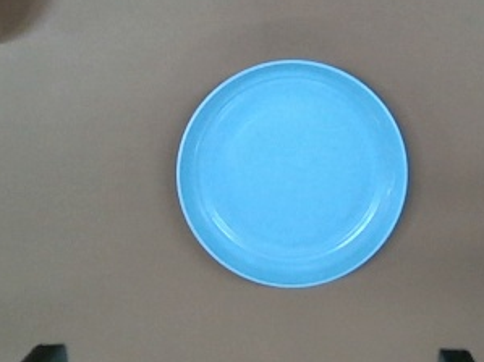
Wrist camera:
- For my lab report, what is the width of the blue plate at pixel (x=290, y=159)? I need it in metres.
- The breadth of the blue plate at pixel (x=290, y=159) is about 0.200 metres.
